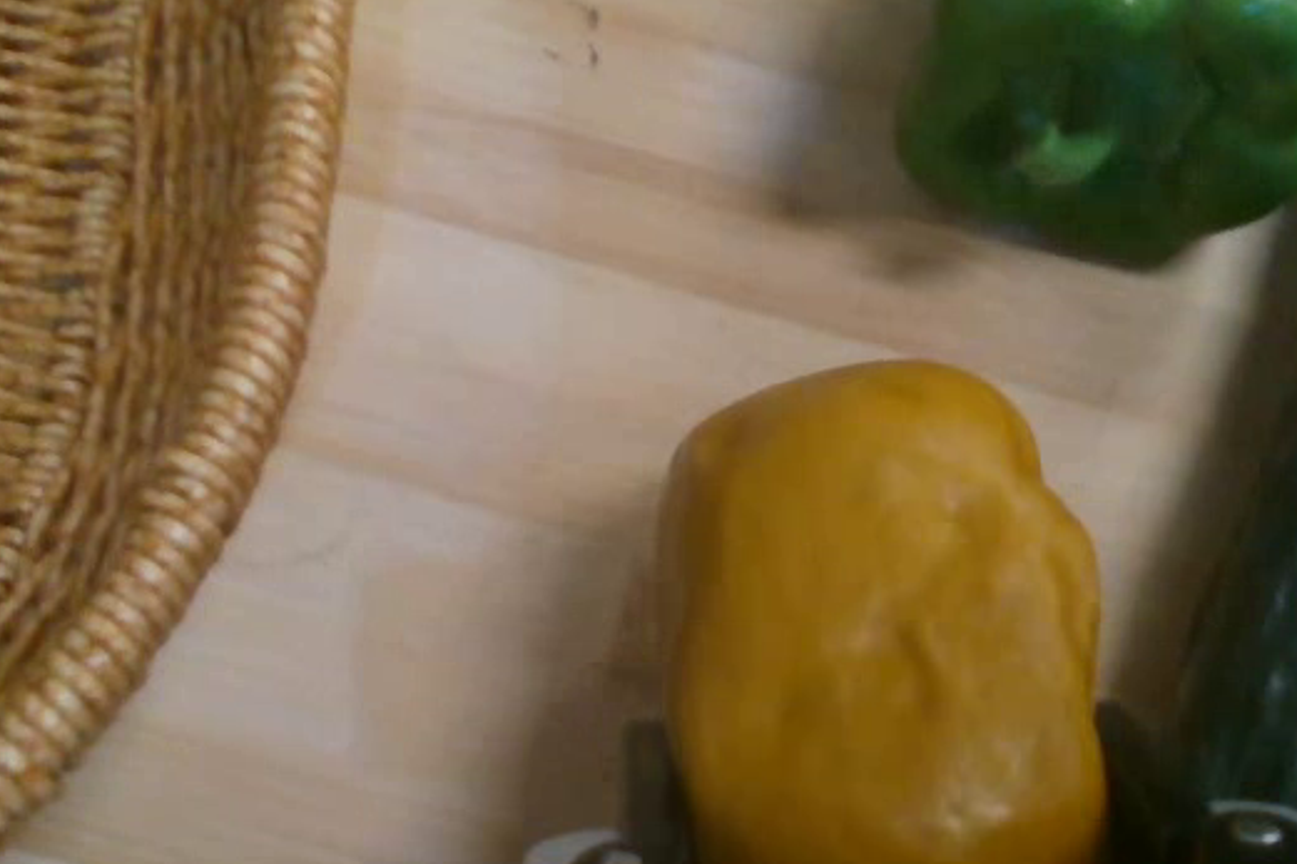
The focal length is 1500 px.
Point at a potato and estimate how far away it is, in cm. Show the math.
Location: (889, 690)
Opposite edges: (665, 701), (1093, 689)
Apparent size = sqrt((1093 - 665)**2 + (701 - 689)**2) = 428 px
True size ~ 4.5 cm
Distance = focal length * true size / apparent size = 1500 * 4.5 / 428 = 15.8 cm
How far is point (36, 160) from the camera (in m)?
0.254
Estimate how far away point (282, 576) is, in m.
0.242
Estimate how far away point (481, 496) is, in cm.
24.8
